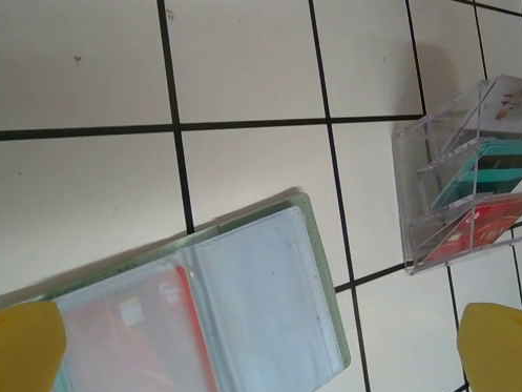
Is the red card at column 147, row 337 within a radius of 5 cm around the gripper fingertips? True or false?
false
